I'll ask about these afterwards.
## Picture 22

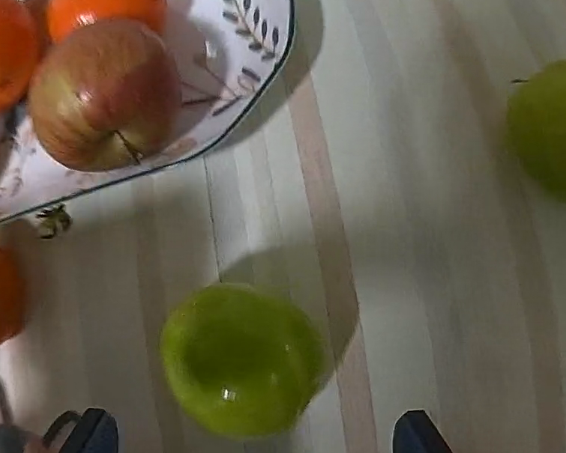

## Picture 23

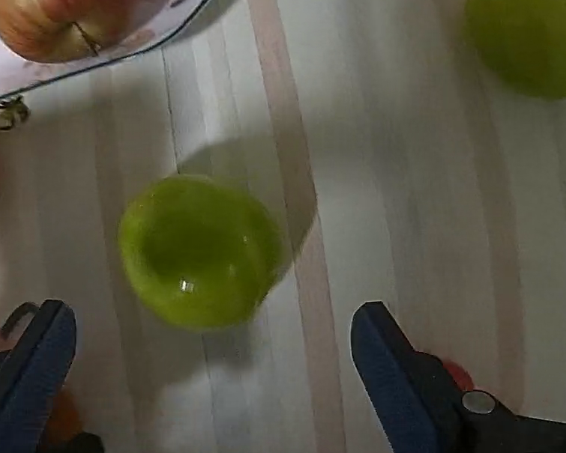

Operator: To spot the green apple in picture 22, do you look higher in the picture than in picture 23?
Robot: no
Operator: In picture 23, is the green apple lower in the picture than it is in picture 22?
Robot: no
